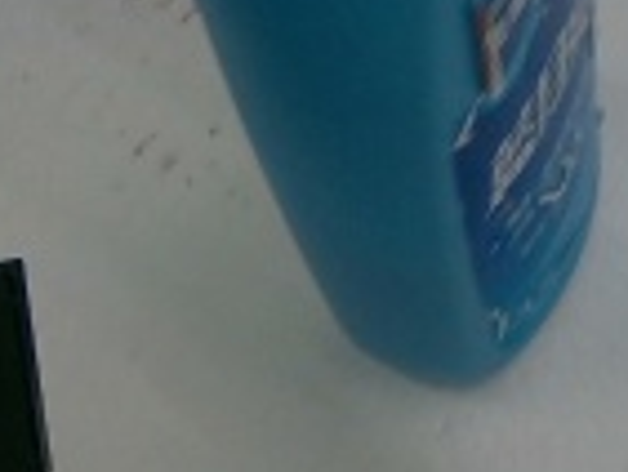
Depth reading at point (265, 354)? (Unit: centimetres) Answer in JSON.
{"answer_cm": 23.7}
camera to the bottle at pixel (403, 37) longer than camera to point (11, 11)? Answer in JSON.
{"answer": false}
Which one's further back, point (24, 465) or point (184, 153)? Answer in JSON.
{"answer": "point (184, 153)"}
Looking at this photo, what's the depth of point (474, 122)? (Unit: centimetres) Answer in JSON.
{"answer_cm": 14.8}
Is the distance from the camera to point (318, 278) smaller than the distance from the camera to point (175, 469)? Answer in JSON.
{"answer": true}
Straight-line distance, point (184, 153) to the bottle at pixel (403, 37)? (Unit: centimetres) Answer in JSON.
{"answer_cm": 15.2}
